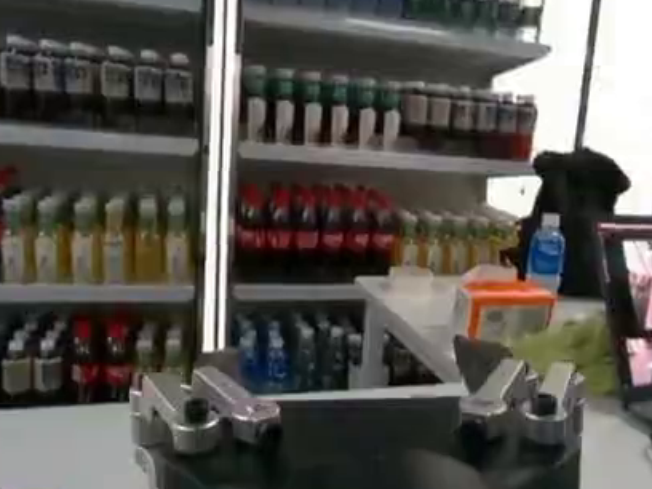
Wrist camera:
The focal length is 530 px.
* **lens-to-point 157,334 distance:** 1.42m
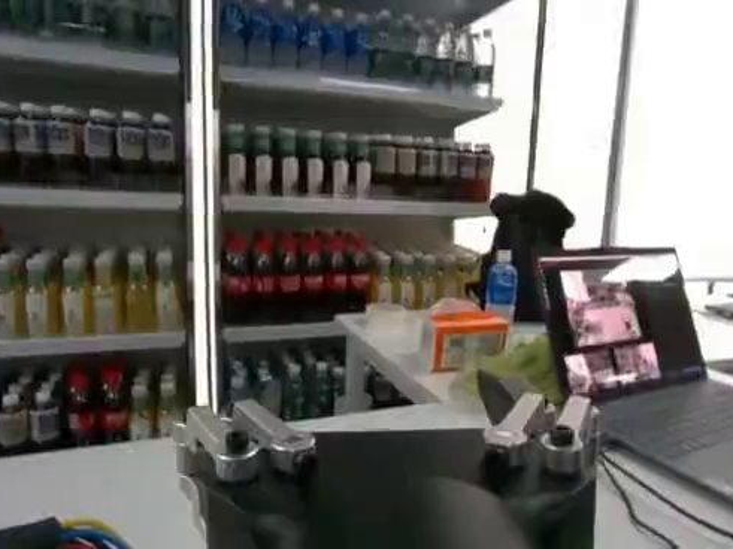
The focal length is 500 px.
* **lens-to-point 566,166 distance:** 2.45m
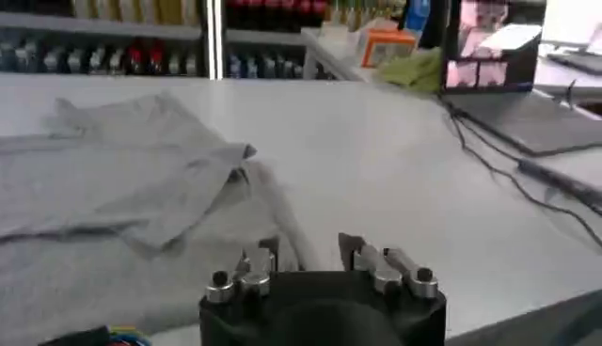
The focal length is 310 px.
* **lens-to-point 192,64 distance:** 1.33m
